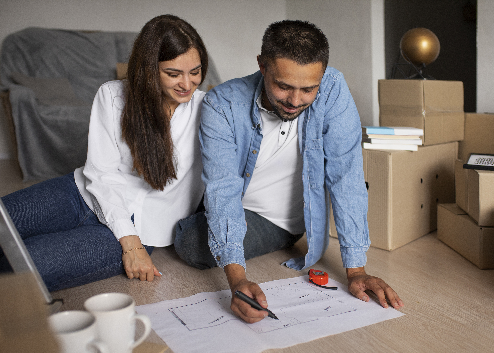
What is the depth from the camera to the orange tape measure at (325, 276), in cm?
122.8
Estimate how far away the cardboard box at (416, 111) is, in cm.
182.8
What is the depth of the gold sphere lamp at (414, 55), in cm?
214.5
